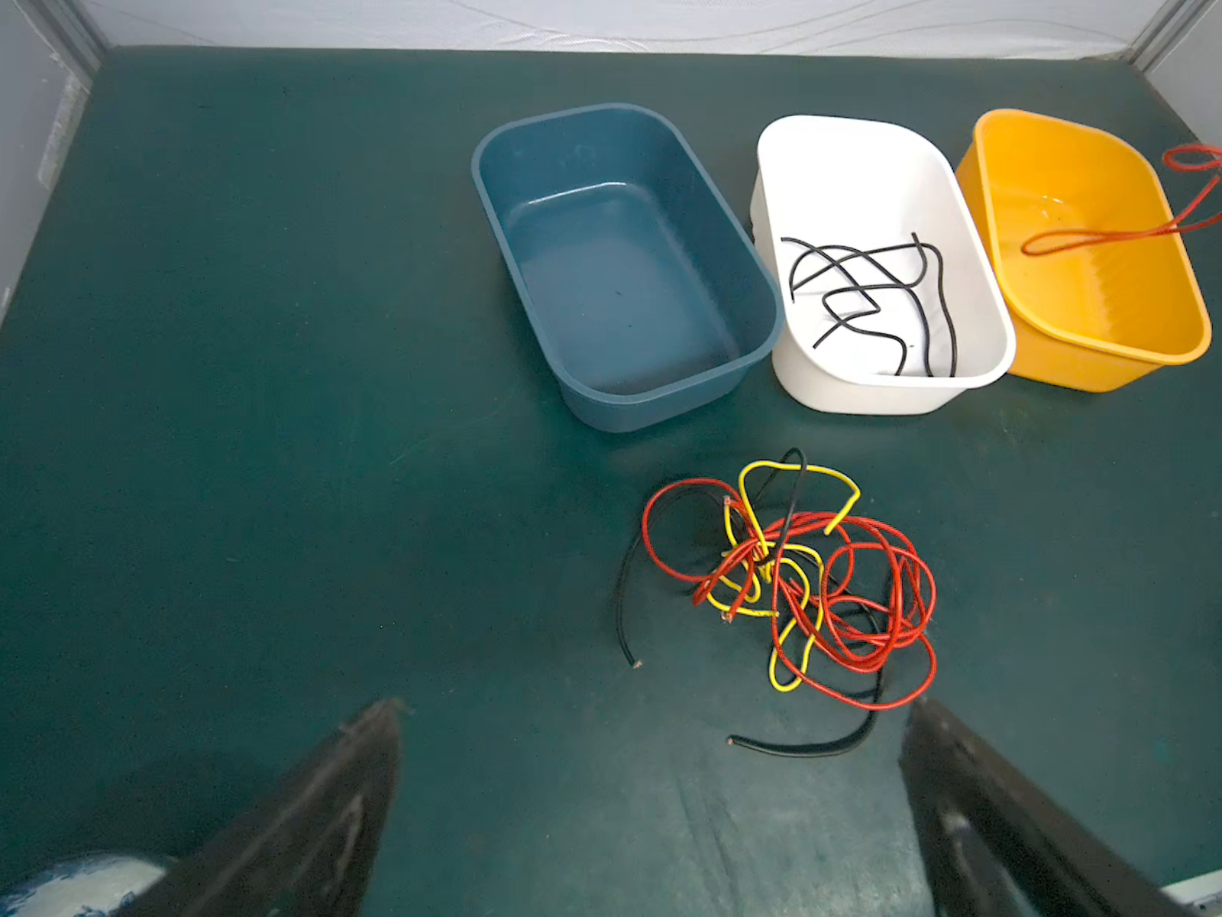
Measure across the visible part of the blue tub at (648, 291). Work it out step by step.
Physical size ~ 16.9 cm
Edge pixels: (522, 299), (730, 210)
Size in the image = sqrt((730 - 522)**2 + (299 - 210)**2) = 226 px
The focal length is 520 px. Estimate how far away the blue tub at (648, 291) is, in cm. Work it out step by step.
Depth = focal length * physical size / size in the image = 520 * 16.9 / 226 = 38.9 cm
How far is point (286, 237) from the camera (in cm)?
40.7
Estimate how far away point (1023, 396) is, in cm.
41.6
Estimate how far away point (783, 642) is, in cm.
31.9
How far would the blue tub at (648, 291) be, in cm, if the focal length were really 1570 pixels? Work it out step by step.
Depth = focal length * physical size / size in the image = 1570 * 16.9 / 226 = 117.4 cm
